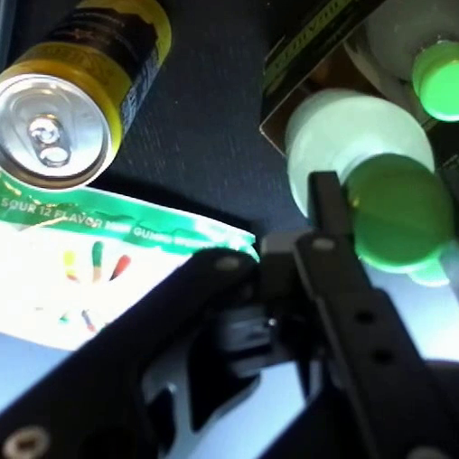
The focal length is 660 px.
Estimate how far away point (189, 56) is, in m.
0.412
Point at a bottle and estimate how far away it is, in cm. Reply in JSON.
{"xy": [422, 23], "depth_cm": 28.6}
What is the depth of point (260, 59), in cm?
41.1
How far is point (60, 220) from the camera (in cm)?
44.5
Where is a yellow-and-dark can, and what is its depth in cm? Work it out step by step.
Position in the image: (64, 98)
Edge pixels: (22, 55), (136, 113)
Apparent span = √((136 − 22)² + (113 − 55)²) = 128 px
Actual span ≈ 5.3 cm
Distance from the camera = focal length × actual span / apparent span = 660 × 5.3 / 128 = 27.3 cm
